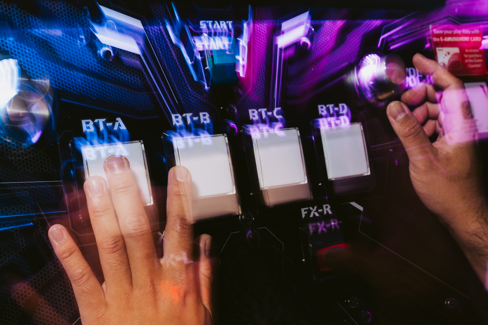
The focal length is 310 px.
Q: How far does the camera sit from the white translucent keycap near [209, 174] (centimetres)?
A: about 23.4 centimetres
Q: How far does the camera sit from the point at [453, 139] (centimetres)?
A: about 32.2 centimetres
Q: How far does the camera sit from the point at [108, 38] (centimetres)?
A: about 23.0 centimetres
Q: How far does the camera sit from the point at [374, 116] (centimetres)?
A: about 29.1 centimetres
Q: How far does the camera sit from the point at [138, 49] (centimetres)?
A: about 23.8 centimetres
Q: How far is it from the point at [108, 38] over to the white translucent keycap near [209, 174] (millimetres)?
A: about 125 millimetres
